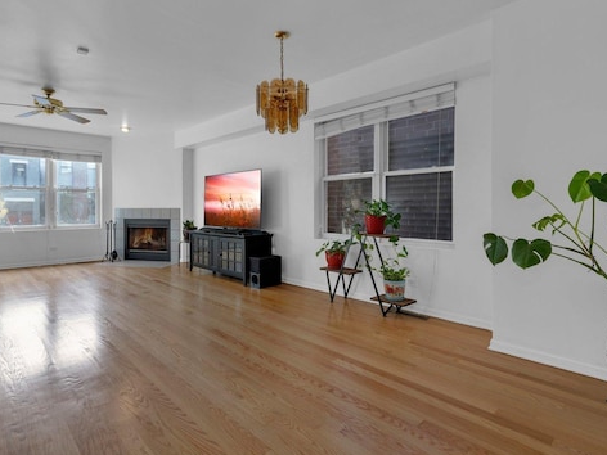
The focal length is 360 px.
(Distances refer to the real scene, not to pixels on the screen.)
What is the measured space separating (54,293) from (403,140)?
179 inches

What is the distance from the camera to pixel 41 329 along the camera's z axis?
311 centimetres

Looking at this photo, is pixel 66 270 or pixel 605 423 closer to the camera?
pixel 605 423

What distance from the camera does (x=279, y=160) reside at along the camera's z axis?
5.13 m

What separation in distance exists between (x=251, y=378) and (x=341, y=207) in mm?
2656

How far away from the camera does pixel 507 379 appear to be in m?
2.42

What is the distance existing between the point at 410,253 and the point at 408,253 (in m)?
0.03

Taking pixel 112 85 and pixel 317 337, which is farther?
pixel 112 85

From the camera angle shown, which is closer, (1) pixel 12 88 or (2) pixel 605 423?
(2) pixel 605 423

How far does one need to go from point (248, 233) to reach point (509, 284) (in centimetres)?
352

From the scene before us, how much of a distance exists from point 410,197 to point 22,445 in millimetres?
3553

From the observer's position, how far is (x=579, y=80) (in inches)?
96.9

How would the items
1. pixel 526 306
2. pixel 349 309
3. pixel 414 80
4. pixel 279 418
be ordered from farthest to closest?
pixel 349 309 > pixel 414 80 > pixel 526 306 > pixel 279 418

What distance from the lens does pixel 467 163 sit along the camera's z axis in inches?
133

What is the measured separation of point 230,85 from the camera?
4241 mm

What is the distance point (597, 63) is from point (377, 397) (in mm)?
2521

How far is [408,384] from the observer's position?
7.60ft

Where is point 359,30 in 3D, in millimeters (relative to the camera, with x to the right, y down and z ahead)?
(459, -1646, 2967)

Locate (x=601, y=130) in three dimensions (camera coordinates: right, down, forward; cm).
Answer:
(190, -63, 241)

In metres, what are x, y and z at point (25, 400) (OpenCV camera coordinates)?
(-1.57, 0.97, 2.01)

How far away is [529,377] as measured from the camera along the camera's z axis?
2469 millimetres

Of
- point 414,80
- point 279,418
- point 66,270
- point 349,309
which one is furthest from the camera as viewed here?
point 66,270

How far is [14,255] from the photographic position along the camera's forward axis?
20.0 ft
